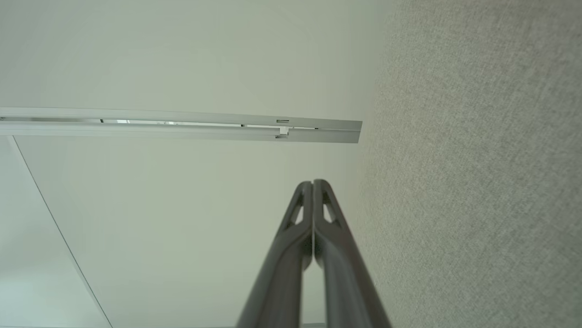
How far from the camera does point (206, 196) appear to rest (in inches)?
36.38

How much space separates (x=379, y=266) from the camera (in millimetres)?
316

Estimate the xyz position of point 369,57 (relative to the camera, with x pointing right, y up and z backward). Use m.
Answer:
(0.206, 0.277, -0.699)

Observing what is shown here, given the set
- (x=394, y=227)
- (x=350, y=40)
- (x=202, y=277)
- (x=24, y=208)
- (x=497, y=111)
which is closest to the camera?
(x=497, y=111)

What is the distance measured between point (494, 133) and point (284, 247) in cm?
15.6

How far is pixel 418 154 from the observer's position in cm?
24.0

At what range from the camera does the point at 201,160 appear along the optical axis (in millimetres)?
856

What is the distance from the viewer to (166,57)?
70.7 centimetres

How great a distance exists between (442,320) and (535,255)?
0.101 metres

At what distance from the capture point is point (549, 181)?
123 mm

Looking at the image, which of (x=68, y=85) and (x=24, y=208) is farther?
(x=24, y=208)

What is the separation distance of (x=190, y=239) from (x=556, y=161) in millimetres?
1071

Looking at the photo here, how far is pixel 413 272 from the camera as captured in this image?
24.1 centimetres

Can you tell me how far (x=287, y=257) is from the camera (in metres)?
0.071

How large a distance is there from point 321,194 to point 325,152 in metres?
0.765

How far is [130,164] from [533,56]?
3.147 feet

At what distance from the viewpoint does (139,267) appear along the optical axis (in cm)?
108.3

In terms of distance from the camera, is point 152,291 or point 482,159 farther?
point 152,291

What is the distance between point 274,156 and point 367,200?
1.706 feet

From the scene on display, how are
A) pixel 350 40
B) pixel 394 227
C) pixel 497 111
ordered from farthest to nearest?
pixel 350 40 > pixel 394 227 > pixel 497 111

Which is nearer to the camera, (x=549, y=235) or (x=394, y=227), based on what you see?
(x=549, y=235)

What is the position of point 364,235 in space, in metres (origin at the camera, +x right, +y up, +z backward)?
(0.103, -0.101, -0.374)

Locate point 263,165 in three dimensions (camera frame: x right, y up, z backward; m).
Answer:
(-0.089, -0.007, -0.874)
